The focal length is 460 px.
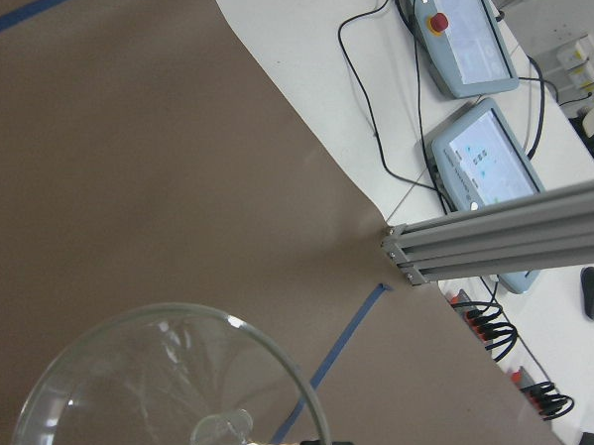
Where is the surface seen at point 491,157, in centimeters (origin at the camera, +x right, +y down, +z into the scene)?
(33.0, -11.1, 78.3)

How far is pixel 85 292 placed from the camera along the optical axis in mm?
345

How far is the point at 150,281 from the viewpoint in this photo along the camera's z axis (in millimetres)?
372

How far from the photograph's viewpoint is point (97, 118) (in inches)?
14.77

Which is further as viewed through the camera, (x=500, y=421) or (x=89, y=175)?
(x=500, y=421)

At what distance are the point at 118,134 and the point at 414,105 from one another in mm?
512

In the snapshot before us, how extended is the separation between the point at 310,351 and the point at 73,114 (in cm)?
29.2

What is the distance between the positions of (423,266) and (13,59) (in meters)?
0.413

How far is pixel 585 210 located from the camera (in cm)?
34.0

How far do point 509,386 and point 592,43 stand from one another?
2.017 m

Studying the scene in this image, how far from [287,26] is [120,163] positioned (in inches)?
14.40

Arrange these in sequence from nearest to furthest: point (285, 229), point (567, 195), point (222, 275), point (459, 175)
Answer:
1. point (567, 195)
2. point (222, 275)
3. point (285, 229)
4. point (459, 175)

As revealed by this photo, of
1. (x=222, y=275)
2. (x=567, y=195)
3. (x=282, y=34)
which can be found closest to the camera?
(x=567, y=195)

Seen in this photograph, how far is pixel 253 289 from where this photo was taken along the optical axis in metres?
0.418

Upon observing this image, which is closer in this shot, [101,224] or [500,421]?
[101,224]

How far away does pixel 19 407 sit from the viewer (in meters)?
0.309

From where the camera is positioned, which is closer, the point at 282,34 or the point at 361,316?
the point at 361,316

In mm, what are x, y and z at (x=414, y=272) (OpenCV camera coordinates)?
(127, 54, 501)

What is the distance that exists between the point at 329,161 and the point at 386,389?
244 millimetres

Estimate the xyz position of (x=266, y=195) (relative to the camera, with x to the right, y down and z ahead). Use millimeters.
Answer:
(-30, -26, 445)

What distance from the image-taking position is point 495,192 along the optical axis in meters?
0.765

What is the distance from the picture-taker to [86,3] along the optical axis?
388mm

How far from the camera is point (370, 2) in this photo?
738 millimetres
